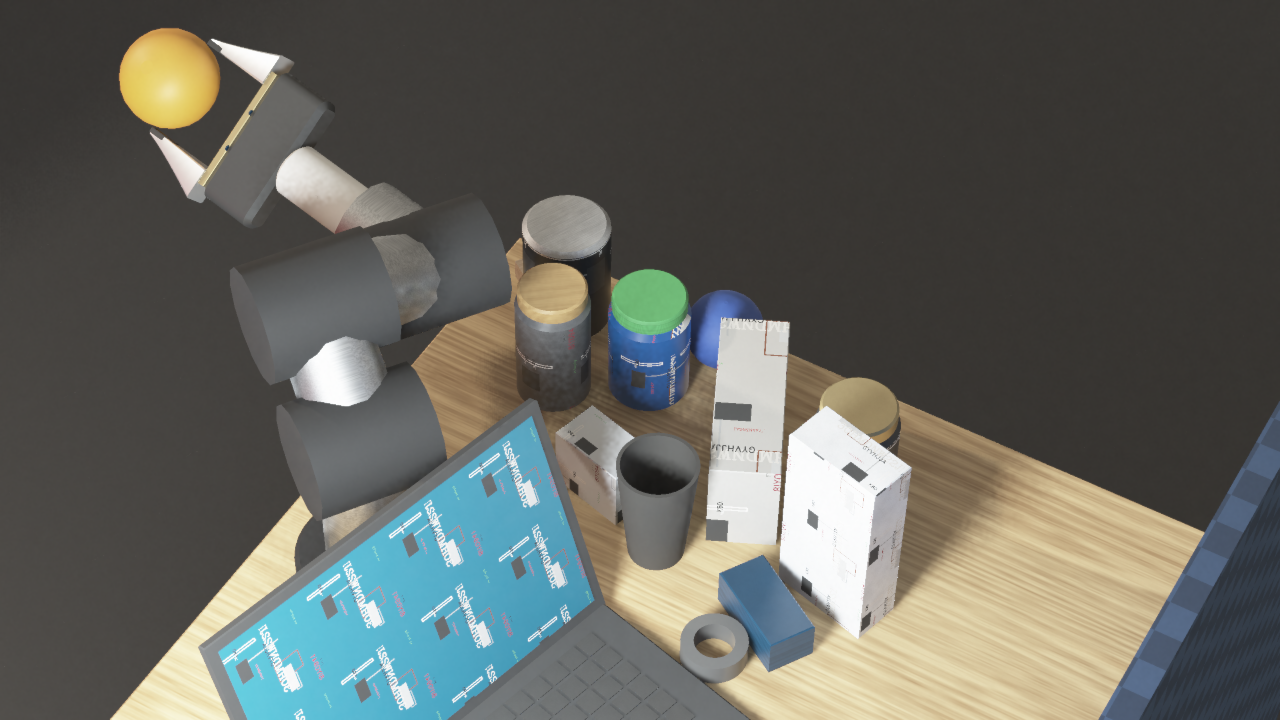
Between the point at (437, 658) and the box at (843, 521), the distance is 0.32 m.
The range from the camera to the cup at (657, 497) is 2.17 m.
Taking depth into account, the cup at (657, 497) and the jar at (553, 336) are 0.19 m apart.
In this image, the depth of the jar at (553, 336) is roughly 2.29 m.
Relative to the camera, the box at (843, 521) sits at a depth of 2.13 m.
